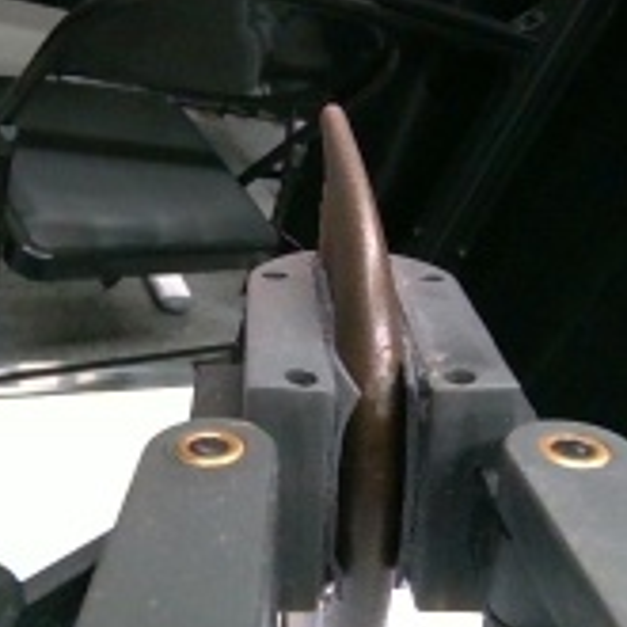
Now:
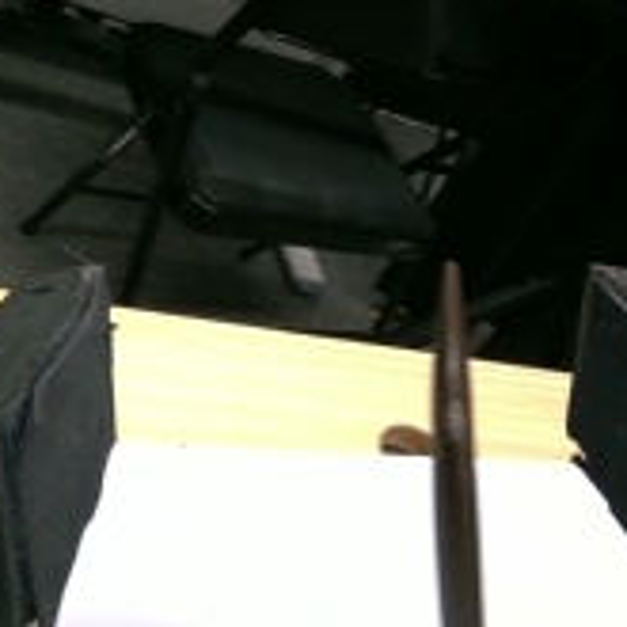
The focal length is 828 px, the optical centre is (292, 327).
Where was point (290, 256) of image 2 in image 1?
[154, 277]
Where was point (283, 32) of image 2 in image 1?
[82, 74]
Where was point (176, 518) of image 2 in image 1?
out of view
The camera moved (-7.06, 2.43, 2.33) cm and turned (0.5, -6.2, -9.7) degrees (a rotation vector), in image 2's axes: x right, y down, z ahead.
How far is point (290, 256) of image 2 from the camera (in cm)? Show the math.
Same point in image 1: (154, 277)
Lens distortion: small
Corrected for the turn = (154, 277) rotated by (-0.5, 6.2, 9.7) degrees = (254, 270)
Disparity in x = 254 - 290 = -36 px
Pixels from centre = 254 - 292 = -38 px
Depth = (focal length * move right - pixels from centre * move ahead) / disparity = (828 * (-7.06) - (-38) * 2.33) / (-36) = (-5845.68 - (-88.54)) / (-36) = -5757.14 / (-36) = 159.9 cm
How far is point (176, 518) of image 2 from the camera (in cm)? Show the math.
Same point in image 1: out of view, so can't triangulate
Depth by eye ~ 31.4 cm
